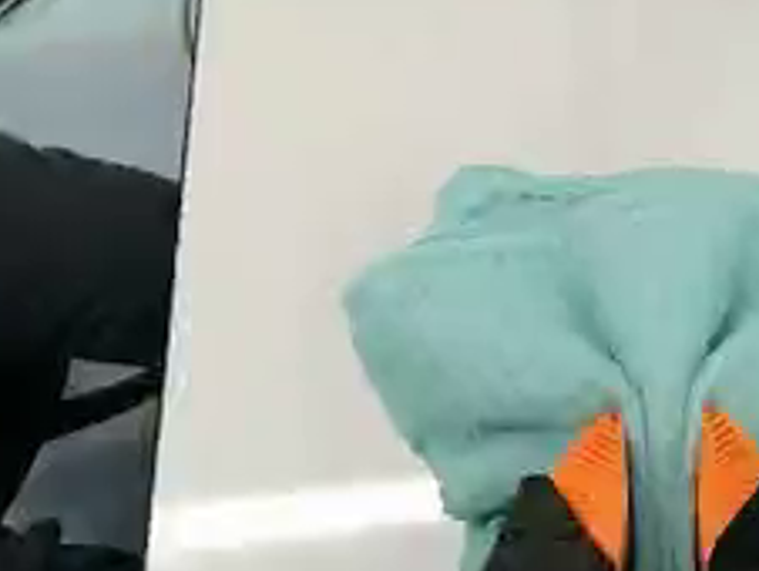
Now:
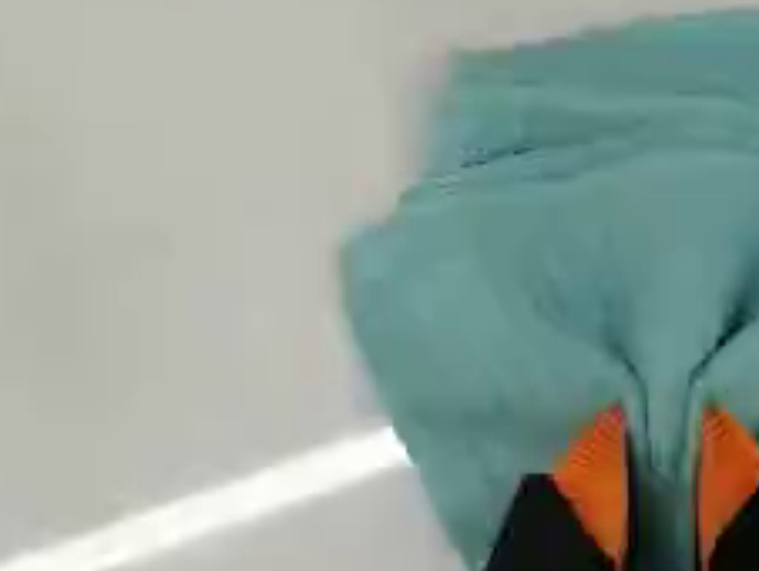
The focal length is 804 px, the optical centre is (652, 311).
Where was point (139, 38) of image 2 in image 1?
[722, 102]
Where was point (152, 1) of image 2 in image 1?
[731, 81]
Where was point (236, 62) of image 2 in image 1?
out of view
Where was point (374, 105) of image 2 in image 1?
out of view
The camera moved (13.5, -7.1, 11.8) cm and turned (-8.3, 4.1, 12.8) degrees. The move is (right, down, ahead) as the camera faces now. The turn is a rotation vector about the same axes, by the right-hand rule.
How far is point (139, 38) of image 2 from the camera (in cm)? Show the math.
Match in image 1: (722, 102)
Lens distortion: small
With the camera's turn undone = (722, 102) rotated by (8.3, -4.1, -12.8) degrees = (603, -31)
Shift in x = 603 − 139 = 464 px
Pixels from centre = 603 − 652 = -49 px
Depth = (focal length × move right − pixels from centre × move ahead) ÷ shift = (804 × 13.5 − (-49) × 11.8) ÷ 464 = (10854 − (-578.2)) ÷ 464 = 11432.2 ÷ 464 = 24.6 cm
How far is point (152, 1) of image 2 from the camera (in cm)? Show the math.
Match in image 1: (731, 81)
Lens distortion: small
With the camera's turn undone = (731, 81) rotated by (8.3, -4.1, -12.8) degrees = (607, -56)
Shift in x = 607 − 152 = 455 px
Pixels from centre = 607 − 652 = -45 px
Depth = (focal length × move right − pixels from centre × move ahead) ÷ shift = (804 × 13.5 − (-45) × 11.8) ÷ 455 = (10854 − (-531)) ÷ 455 = 11385 ÷ 455 = 25.0 cm
